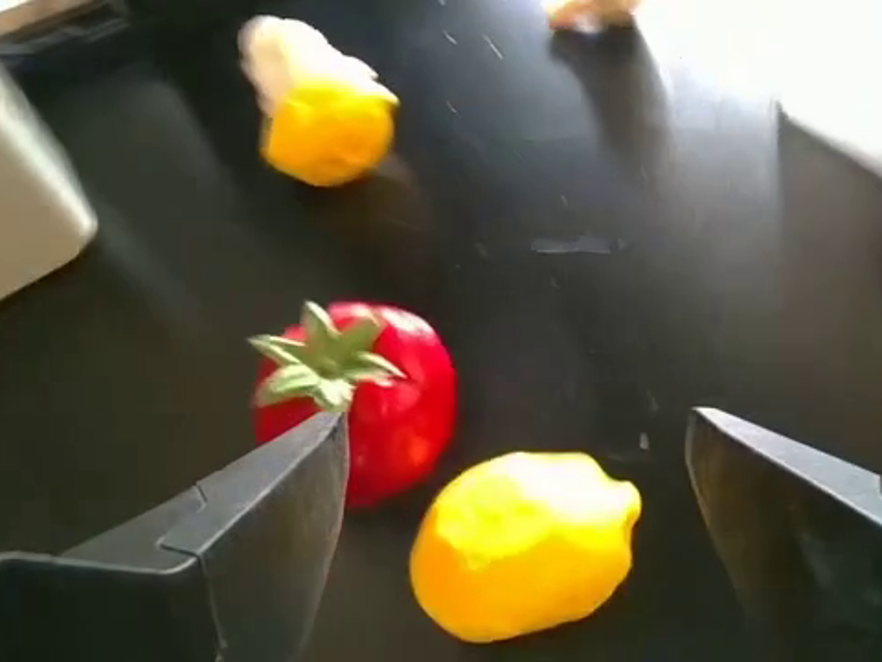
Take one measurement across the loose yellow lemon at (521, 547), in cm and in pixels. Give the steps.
Physical size ≈ 6.4 cm
Opposite edges: (412, 547), (633, 547)
Apparent size = 633 − 412 = 221 px
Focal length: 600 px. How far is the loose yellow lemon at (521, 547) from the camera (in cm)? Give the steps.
Depth = focal length × physical size ÷ apparent size = 600 × 6.4 ÷ 221 = 17.4 cm
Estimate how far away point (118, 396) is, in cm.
26.8
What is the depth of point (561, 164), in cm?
30.6
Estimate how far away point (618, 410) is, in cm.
22.6
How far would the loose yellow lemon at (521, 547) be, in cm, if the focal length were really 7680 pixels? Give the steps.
Depth = focal length × physical size ÷ apparent size = 7680 × 6.4 ÷ 221 = 222.4 cm
